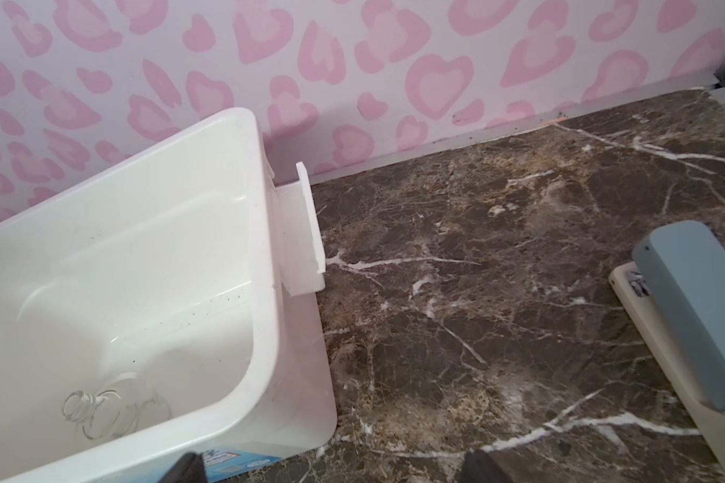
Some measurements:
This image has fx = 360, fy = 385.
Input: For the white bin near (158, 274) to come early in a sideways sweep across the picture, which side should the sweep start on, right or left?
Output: left
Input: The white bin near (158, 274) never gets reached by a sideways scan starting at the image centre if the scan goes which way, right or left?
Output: right
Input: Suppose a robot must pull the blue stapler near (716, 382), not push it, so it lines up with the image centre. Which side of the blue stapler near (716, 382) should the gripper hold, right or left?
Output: left
